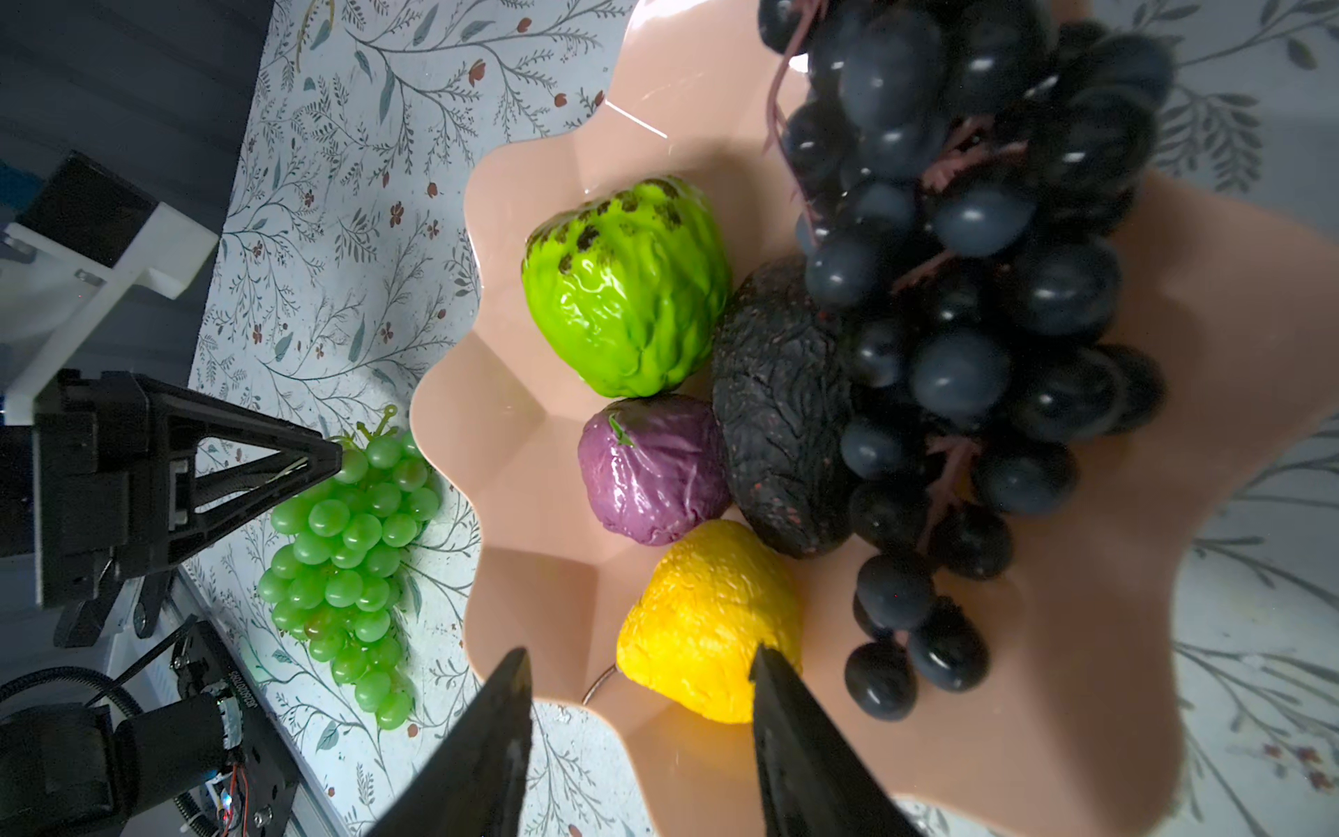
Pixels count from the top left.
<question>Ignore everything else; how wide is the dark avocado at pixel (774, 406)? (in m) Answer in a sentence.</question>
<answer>The true width of the dark avocado at pixel (774, 406) is 0.041 meters.</answer>
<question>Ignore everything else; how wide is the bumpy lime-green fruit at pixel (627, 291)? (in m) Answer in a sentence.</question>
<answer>The true width of the bumpy lime-green fruit at pixel (627, 291) is 0.067 meters.</answer>
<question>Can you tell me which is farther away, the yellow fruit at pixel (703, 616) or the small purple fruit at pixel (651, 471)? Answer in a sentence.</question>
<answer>In terms of distance to the camera, between the yellow fruit at pixel (703, 616) and the small purple fruit at pixel (651, 471) the larger belongs to the small purple fruit.</answer>
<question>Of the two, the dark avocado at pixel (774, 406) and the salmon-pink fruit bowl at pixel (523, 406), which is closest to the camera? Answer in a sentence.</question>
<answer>In the depth comparison of the dark avocado at pixel (774, 406) and the salmon-pink fruit bowl at pixel (523, 406), the closer one is the dark avocado.</answer>
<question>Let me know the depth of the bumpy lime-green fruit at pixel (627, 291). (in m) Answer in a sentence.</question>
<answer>The camera sees the bumpy lime-green fruit at pixel (627, 291) at a depth of 0.142 meters.</answer>
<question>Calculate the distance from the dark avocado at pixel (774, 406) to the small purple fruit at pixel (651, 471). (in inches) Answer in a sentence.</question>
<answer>The real-world distance between the dark avocado at pixel (774, 406) and the small purple fruit at pixel (651, 471) is approximately 1.8 inches.</answer>
